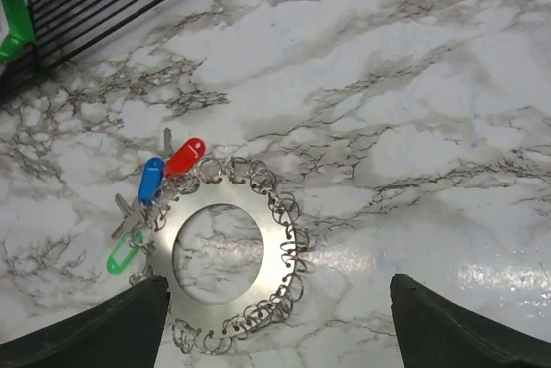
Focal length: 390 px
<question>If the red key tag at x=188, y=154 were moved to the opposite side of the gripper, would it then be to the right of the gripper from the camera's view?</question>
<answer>yes</answer>
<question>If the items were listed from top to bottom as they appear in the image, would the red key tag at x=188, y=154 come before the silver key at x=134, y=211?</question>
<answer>yes</answer>
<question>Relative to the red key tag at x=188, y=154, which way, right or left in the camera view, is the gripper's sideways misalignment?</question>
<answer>right</answer>
